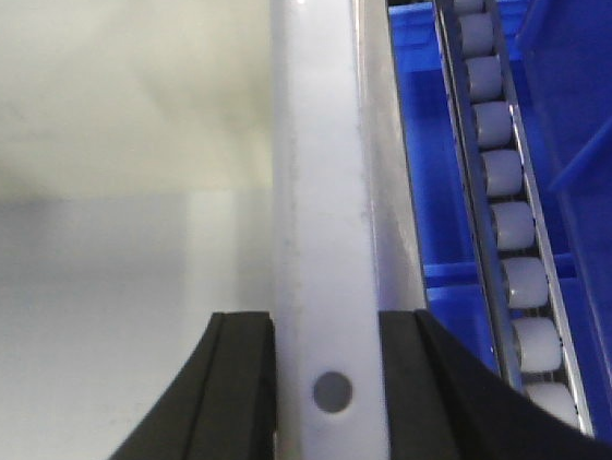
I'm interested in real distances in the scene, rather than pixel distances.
<question>Calculate the distance from pixel column 26, row 254 to pixel column 63, row 149.</question>
<answer>7.0 centimetres</answer>
<question>From pixel column 542, row 118, how far is pixel column 47, row 233?</question>
<answer>32.6 centimetres</answer>
<question>Can you tell me which is farther away, pixel column 282, row 266 or pixel column 26, row 254?</question>
<answer>Pixel column 26, row 254</answer>
<question>Looking at this photo, what's the depth of pixel column 542, row 118?</question>
<answer>35.8 centimetres</answer>
<question>How far is pixel column 580, row 161 from me, looking through this camera?</question>
<answer>30.6 centimetres</answer>
<question>Camera distance of pixel column 63, row 149?</question>
<answer>31.2 centimetres</answer>
<question>camera to pixel column 13, row 342 distance pls</question>
<answer>31.0 centimetres</answer>
